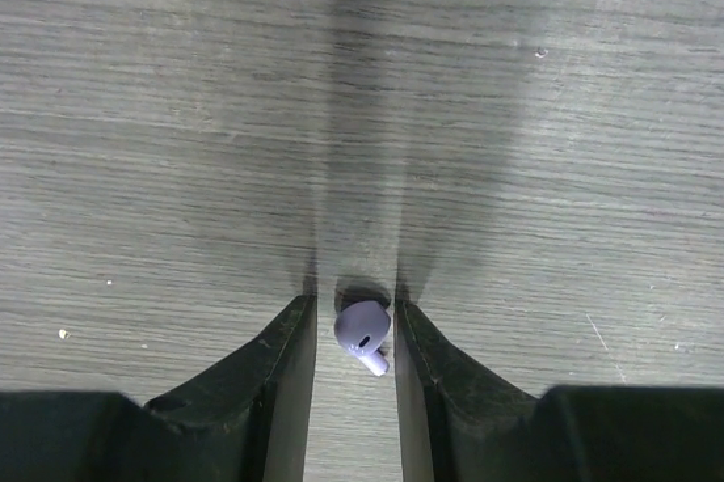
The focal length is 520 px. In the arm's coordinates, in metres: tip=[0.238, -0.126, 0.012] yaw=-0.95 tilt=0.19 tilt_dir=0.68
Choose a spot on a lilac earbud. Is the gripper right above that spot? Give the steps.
Lilac earbud: pixel (363, 325)
Where the gripper would land: (351, 307)
Error right in the image: about 0.004 m
Error up in the image: about -0.002 m
Image right, in the arm's axes = (cos(yaw), sin(yaw)) = (cos(-0.95), sin(-0.95)) = (0.582, -0.813)
Image up, in the arm's axes = (-sin(yaw), cos(yaw)) = (0.813, 0.582)
Move = error right * image right + error up * image up = 0.004 * (0.582, -0.813) + (-0.002) * (0.813, 0.582) = (0.001, -0.004) m
Goal = tip + move = (0.238, -0.126) + (0.001, -0.004) = (0.239, -0.130) m
Length of the move = sqrt(0.001^2 + (-0.004)^2) = 0.004 m
Lined up (within 0.02 m)? 0.004 < 0.02, so yes
